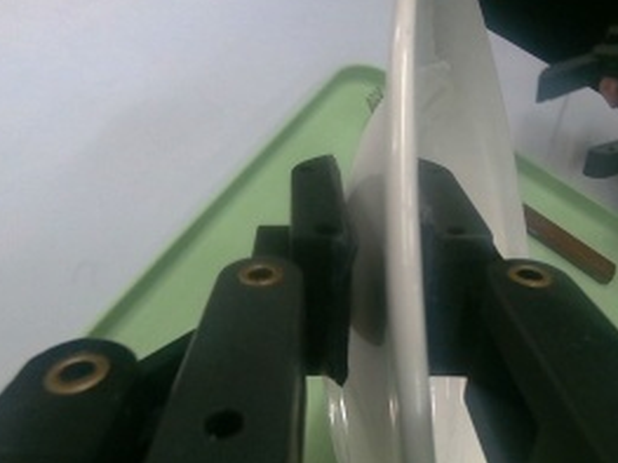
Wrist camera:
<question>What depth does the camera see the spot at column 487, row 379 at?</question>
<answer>roughly 78 millimeters</answer>
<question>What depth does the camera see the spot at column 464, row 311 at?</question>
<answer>roughly 85 millimeters</answer>
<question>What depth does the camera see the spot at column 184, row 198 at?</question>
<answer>roughly 283 millimeters</answer>
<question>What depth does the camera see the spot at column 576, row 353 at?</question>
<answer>roughly 60 millimeters</answer>
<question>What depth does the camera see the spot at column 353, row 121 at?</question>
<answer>roughly 353 millimeters</answer>
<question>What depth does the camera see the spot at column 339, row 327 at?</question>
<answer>roughly 88 millimeters</answer>
